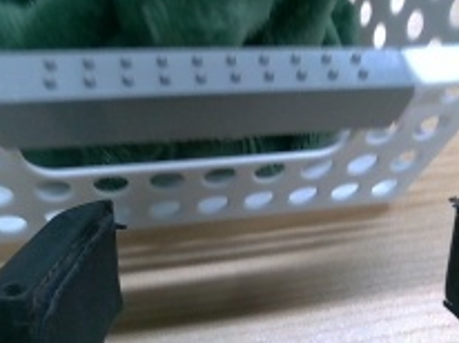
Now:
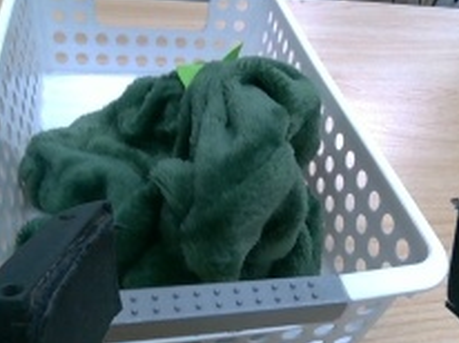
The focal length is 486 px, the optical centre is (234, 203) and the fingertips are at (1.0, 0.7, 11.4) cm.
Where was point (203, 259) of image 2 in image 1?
[178, 23]
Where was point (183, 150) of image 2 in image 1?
out of view
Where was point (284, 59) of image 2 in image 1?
out of view
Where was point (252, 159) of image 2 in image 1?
out of view
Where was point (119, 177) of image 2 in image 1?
out of view
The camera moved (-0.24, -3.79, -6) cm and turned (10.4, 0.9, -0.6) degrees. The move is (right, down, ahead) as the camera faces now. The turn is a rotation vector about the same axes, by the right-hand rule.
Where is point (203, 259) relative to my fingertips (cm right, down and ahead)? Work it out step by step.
Same point in image 1: (178, 23)
Lens distortion: small
Corrected for the turn = (178, 23) rotated by (-10.4, -0.9, 0.6) degrees = (174, 117)
Parallax in y = 117 - 259 = -142 px
Pixels from centre = 117 - 203 = -86 px
Depth = (focal length * move down - pixels from centre * move ahead) / parallax = (486 * (-3.79) - (-86) * (-6)) / (-142) = (-1841.94 - 516) / (-142) = -2357.94 / (-142) = 16.6 cm
Right of the camera = (x - centre x) * depth / focal length = (203 - 234) * 16.6 / 486 = -1.1 cm
Down from the camera = (y - centre y) * depth / focal length = (259 - 203) * 16.6 / 486 = 1.9 cm
Offset = (right, down, depth) - fingertips = (-1.1, 1.9, 16.6) - (1.0, 0.7, 11.4) = (-2.1, 1.2, 5.2) cm
Would closing now pinch that exact spot? no
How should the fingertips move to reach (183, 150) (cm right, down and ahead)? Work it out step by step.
Same point in image 1: out of view, so can't triangulate
Estimated depth ~ 20.8 cm
Right of the camera = (x - centre x) * depth / focal length = (183 - 234) * 20.8 / 486 = -2.2 cm
Down from the camera = (y - centre y) * depth / focal length = (150 - 203) * 20.8 / 486 = -2.3 cm
Offset = (right, down, depth) - fingertips = (-2.2, -2.3, 20.8) - (1.0, 0.7, 11.4) = (-3.2, -3.0, 9.4) cm
Would closing now pinch that exact spot? no
